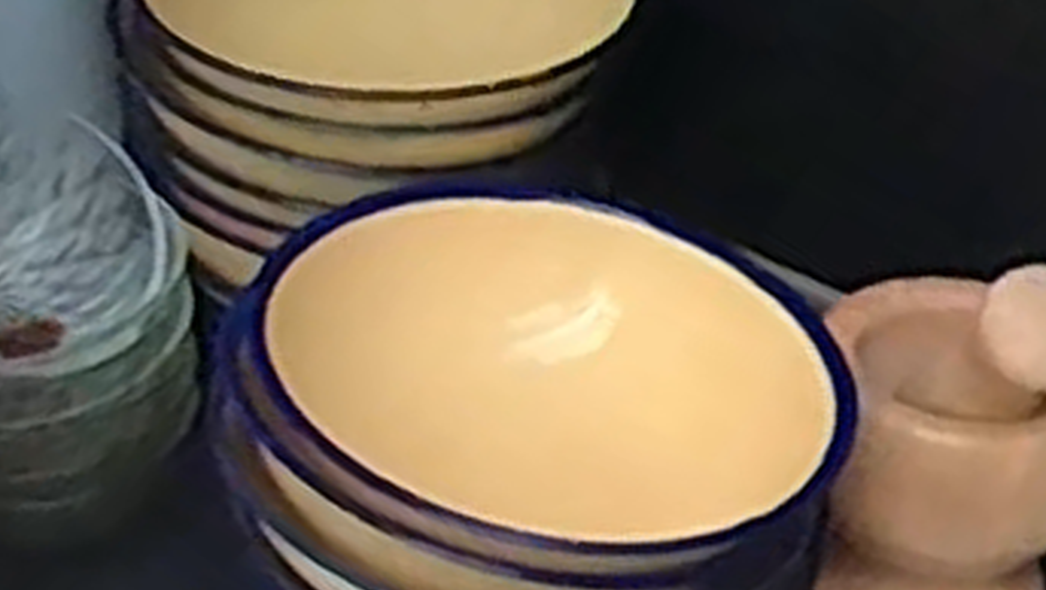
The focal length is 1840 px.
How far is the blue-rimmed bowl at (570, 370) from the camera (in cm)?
60.1
